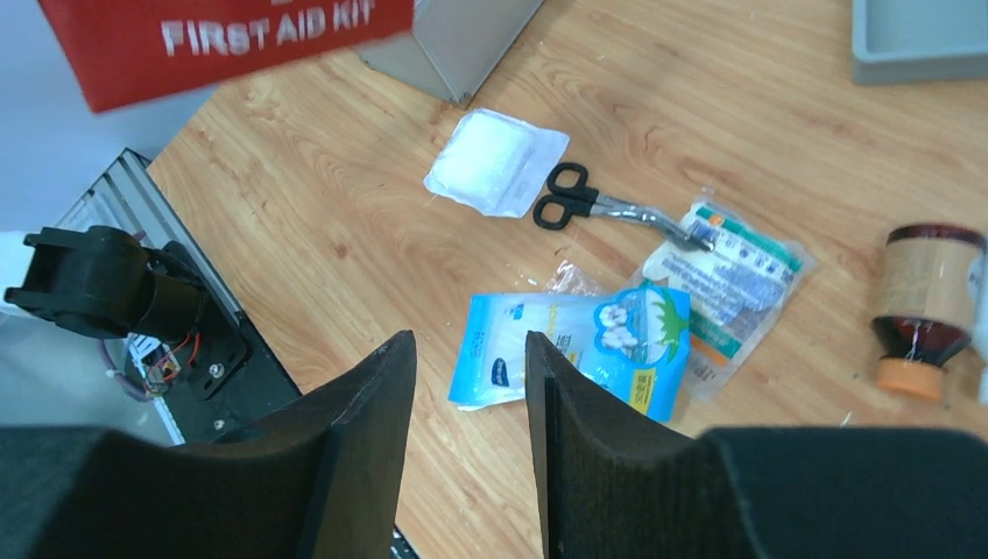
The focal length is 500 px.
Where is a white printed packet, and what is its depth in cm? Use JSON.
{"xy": [739, 280], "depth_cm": 34.1}
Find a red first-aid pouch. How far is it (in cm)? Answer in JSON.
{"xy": [149, 49], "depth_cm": 23.7}
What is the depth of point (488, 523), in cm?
36.0
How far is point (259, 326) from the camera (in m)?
0.495
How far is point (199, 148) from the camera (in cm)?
62.2
